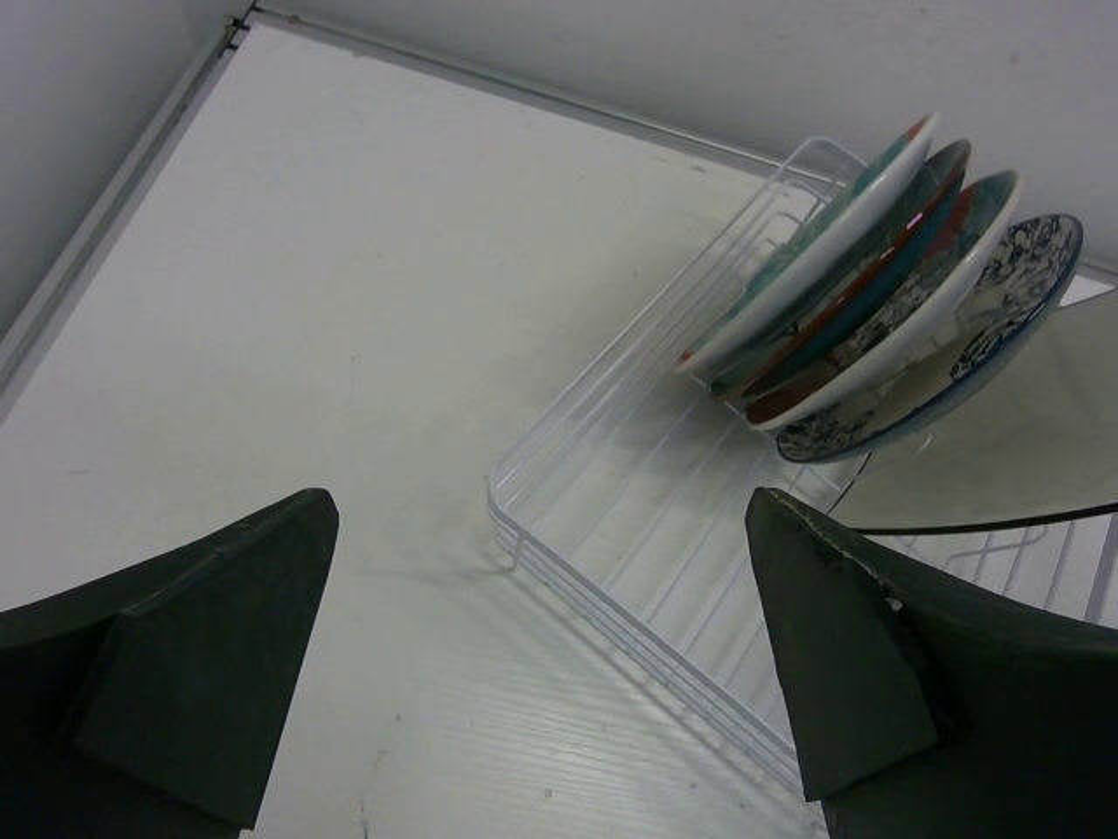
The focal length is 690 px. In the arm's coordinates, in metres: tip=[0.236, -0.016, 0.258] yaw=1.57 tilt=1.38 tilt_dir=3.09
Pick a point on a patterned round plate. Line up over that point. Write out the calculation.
Patterned round plate: pixel (1031, 270)
Going straight down, the gripper lands at: (451, 677)
Offset right in the image ≈ 0.281 m
Offset up in the image ≈ 0.187 m
Image right, in the arm's axes = (cos(yaw), sin(yaw)) = (cos(1.57), sin(1.57)) = (0.001, 1.000)
Image up, in the arm's axes = (-sin(yaw), cos(yaw)) = (-1.000, 0.001)
Move = offset right × image right + offset up × image up = 0.281 × (0.001, 1.000) + 0.187 × (-1.000, 0.001) = (-0.187, 0.281) m
Goal = tip + move = (0.236, -0.016) + (-0.187, 0.281) = (0.049, 0.265) m
Length of the move = √((-0.187)² + 0.281²) = 0.338 m
Lined up already (within 0.02 m)? 0.338 ≥ 0.02, so no
